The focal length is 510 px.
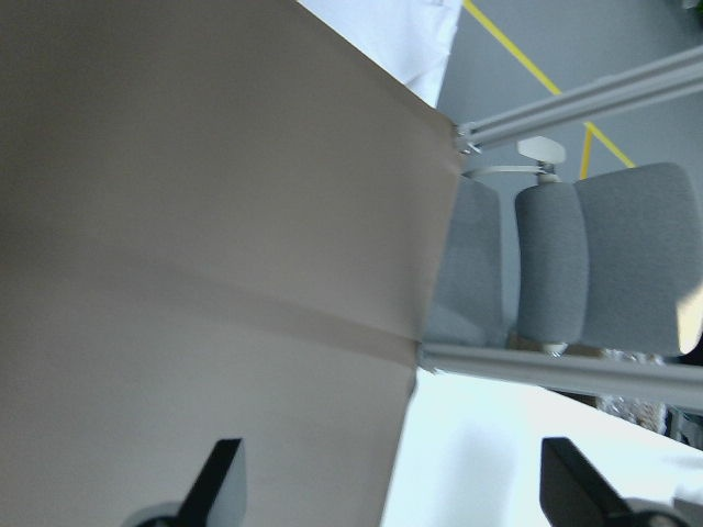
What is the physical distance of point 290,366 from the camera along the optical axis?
0.50 meters

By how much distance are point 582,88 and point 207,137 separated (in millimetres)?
424

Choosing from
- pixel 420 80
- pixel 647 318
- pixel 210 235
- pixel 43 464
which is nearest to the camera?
pixel 43 464

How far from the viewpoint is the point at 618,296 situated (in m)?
1.00

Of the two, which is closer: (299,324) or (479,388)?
(299,324)

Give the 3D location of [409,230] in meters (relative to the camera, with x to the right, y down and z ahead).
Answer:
(0.071, -0.040, 0.642)

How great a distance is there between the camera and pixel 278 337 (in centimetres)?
50.1

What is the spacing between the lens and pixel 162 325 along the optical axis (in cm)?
43.4

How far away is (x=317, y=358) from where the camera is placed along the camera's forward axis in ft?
1.72

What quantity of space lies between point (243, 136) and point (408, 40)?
1.315 ft

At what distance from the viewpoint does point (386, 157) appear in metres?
0.64

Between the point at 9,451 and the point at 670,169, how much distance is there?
1.18 metres

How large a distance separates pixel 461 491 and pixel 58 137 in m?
0.59

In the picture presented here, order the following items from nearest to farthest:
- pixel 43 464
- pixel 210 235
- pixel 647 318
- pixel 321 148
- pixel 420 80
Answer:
pixel 43 464, pixel 210 235, pixel 321 148, pixel 420 80, pixel 647 318

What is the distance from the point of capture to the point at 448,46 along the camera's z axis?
33.56 inches

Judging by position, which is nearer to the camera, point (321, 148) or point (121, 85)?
point (121, 85)

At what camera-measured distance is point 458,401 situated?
0.65m

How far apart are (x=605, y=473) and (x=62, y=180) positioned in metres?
0.90

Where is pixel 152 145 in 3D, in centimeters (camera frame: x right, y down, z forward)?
(-18.1, -10.5, 45.8)

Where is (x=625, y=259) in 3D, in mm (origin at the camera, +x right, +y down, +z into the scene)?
(545, -4, 1015)

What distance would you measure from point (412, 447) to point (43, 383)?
0.39 metres

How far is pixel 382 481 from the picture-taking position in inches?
21.67
